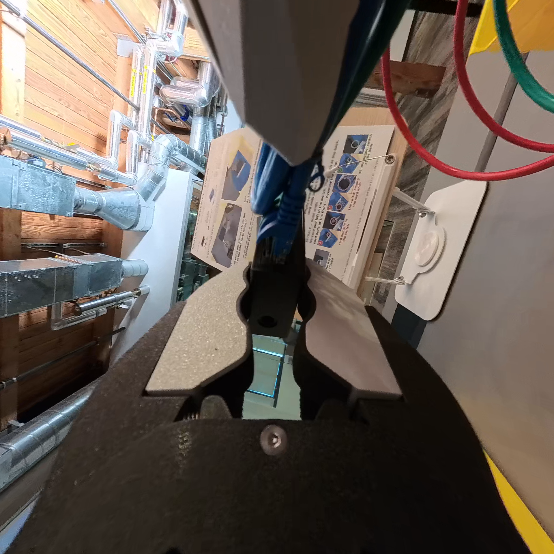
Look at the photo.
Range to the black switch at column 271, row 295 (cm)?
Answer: 10.9cm
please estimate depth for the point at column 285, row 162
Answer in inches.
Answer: 2.9in
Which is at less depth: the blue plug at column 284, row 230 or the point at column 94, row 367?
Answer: the blue plug at column 284, row 230
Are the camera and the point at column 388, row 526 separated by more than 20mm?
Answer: yep
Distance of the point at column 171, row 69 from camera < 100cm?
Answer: nope
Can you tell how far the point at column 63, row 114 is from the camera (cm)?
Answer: 222.6cm
